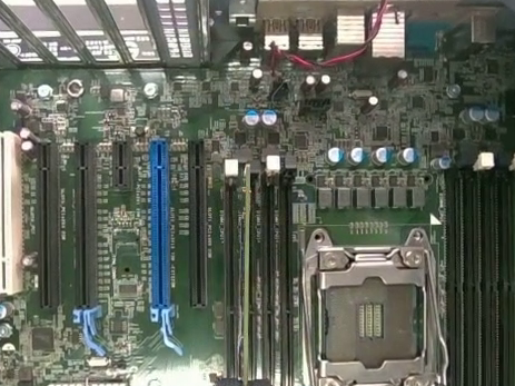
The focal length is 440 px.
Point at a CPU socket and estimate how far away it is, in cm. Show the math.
Location: (370, 327)
Endpoints: (302, 320), (439, 317)
Apparent span = sqrt((439 - 302)^2 + (320 - 317)^2) = 137 px
Real span ≈ 7.8 cm
Depth = focal length * real span / apparent span = 440 * 7.8 / 137 = 25.1 cm
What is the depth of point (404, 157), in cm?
23.8
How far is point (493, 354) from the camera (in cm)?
24.4
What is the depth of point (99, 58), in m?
0.233
